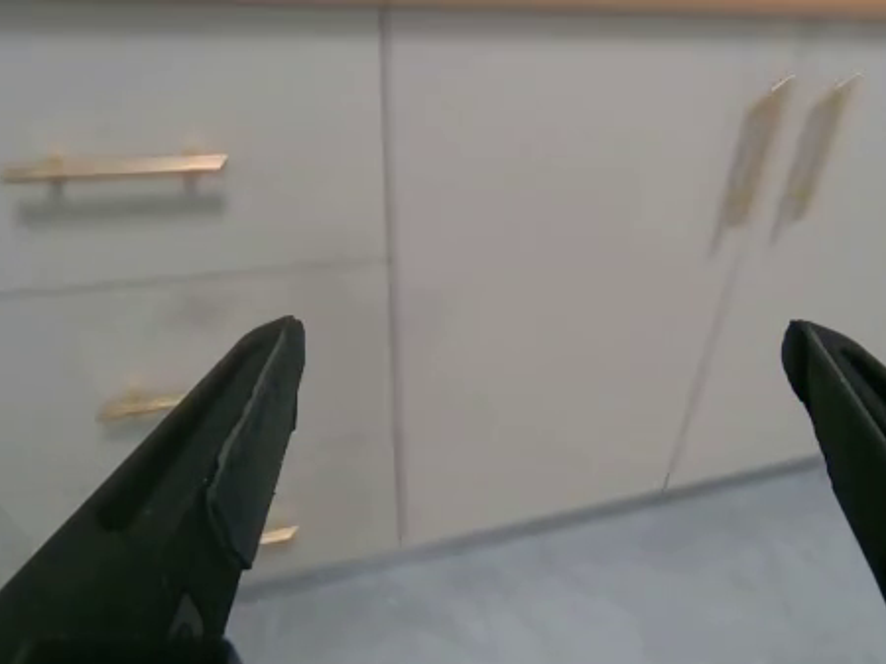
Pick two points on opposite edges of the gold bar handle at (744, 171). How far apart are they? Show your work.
Physical size ≈ 16.4 cm
Endpoints: (727, 228), (772, 87)
Size in pixels = √((772 − 727)² + (228 − 87)²) = 148 px
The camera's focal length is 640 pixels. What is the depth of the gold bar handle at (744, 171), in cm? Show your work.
Distance from the camera = focal length × physical size ÷ size in pixels = 640 × 16.4 ÷ 148 = 70.9 cm
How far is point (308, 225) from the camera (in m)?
0.610
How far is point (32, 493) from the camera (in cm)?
67.9
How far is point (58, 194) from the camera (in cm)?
51.1
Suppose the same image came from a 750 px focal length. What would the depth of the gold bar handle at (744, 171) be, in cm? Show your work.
Distance from the camera = focal length × physical size ÷ size in pixels = 750 × 16.4 ÷ 148 = 83.1 cm
